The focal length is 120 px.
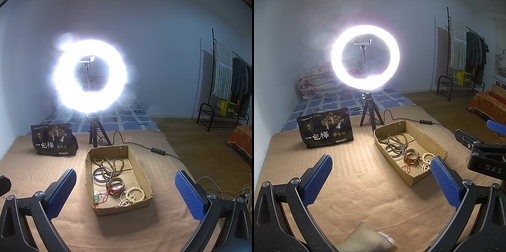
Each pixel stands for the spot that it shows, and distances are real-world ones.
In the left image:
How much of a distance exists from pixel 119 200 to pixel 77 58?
517 mm

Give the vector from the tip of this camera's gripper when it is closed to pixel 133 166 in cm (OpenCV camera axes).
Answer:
(2.8, 11.0, 30.9)

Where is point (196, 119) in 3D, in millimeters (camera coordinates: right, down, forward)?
(1340, -138, 2001)

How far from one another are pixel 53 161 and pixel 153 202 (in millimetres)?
447

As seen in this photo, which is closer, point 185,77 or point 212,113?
point 212,113

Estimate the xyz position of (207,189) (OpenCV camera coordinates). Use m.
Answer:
(0.630, 0.467, 0.660)

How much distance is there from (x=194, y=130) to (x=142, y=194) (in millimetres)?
1606

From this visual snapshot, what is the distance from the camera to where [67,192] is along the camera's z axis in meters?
0.082

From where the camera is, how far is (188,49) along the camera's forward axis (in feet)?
4.938

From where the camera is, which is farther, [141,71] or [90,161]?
[141,71]

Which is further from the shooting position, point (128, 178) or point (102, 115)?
point (102, 115)

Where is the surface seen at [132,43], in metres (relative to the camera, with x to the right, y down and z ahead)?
(0.096, -1.196, 1.424)

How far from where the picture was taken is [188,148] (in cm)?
117.1

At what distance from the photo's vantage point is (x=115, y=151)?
1.590 feet

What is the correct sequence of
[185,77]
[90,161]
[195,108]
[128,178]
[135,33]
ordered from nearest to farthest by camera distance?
[128,178] < [90,161] < [135,33] < [185,77] < [195,108]

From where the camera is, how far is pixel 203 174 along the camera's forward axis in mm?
816

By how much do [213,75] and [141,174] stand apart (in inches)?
76.71

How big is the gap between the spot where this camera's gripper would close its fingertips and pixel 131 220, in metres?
0.246

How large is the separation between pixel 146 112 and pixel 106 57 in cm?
161.6

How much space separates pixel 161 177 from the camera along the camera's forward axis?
404mm

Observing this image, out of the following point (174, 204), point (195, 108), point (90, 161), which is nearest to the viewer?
point (174, 204)

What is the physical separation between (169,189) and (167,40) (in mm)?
1964

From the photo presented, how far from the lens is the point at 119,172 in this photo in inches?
16.40

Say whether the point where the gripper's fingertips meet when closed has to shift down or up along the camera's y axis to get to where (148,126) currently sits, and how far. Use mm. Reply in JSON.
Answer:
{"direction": "up", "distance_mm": 43}

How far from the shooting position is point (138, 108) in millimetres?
1276

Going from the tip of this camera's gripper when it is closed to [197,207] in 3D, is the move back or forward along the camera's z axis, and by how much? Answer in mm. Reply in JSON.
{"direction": "back", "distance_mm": 69}

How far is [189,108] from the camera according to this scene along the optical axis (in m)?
1.976
